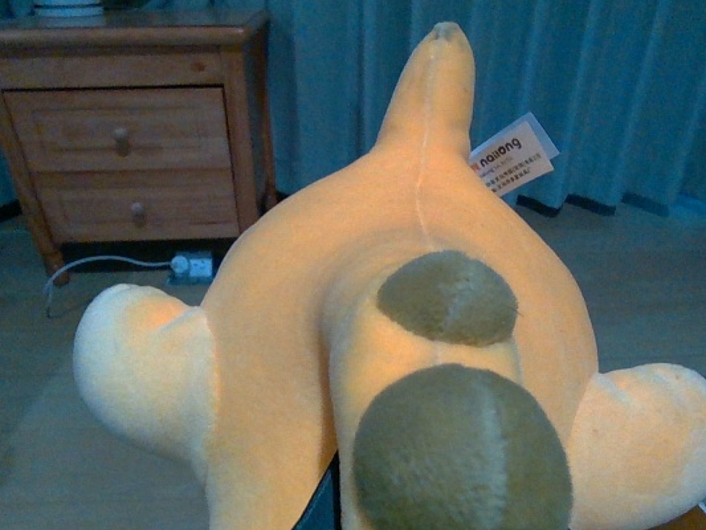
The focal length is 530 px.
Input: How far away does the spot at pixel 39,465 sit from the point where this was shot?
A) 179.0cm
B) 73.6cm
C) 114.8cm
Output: B
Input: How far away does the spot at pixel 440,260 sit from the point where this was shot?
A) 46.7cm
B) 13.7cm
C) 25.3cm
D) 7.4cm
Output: D
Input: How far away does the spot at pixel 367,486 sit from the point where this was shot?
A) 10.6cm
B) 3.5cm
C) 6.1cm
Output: C
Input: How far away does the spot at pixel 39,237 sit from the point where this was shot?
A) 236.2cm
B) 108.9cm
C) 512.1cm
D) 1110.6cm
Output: B
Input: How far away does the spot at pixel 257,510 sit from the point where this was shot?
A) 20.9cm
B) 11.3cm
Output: B
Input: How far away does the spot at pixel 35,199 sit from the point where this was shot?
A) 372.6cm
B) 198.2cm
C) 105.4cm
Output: C
